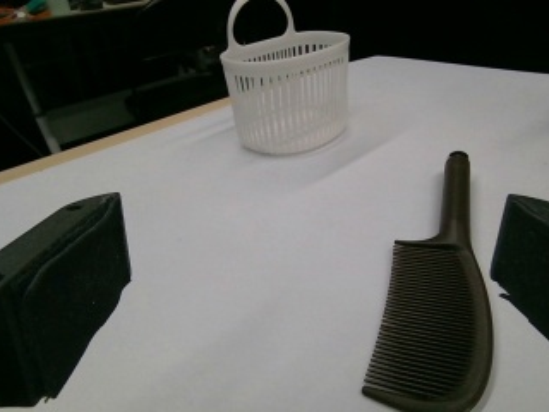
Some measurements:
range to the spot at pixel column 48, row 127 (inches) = 59.3
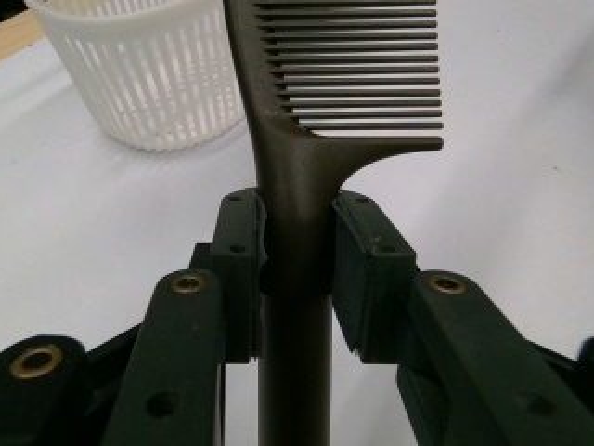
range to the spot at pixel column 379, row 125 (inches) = 3.9
